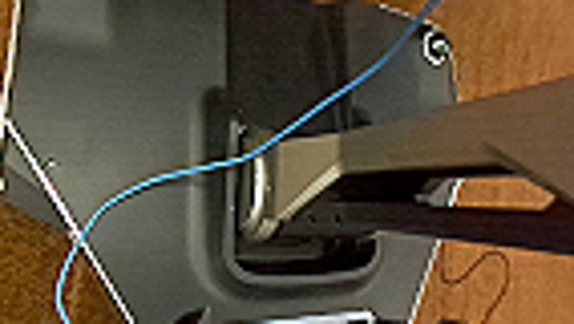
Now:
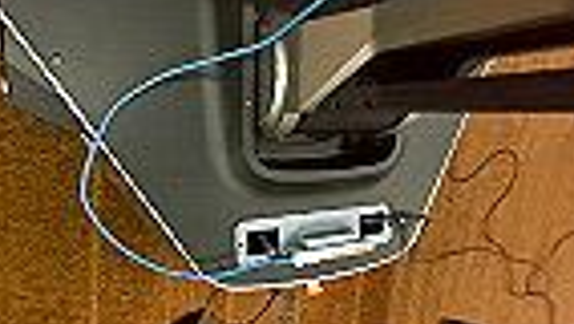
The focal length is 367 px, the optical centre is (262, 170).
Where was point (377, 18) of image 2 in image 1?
[343, 145]
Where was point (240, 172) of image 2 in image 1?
[220, 276]
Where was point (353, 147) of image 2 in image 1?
[337, 250]
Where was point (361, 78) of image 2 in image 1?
[331, 194]
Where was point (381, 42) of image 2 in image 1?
[345, 165]
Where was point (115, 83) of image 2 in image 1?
[104, 185]
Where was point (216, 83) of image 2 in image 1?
[200, 189]
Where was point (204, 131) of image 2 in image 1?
[185, 234]
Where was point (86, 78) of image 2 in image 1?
[78, 181]
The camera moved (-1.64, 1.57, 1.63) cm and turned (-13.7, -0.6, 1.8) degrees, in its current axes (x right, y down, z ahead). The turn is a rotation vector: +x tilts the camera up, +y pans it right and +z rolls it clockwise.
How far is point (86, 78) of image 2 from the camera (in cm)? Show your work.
In image 1: (78, 181)
Lens distortion: small
Corrected for the turn = (78, 181) rotated by (13.7, 0.6, -1.8) degrees = (78, 98)
Parallax in y = 98 - 78 = 20 px
Pixels from centre = 98 - 170 = -72 px
Depth = (focal length · move down - pixels from centre · move ahead) / parallax = (367 · 1.57 - (-72) · 1.63) / 20 = (576.19 - (-117.36)) / 20 = 693.55 / 20 = 34.7 cm
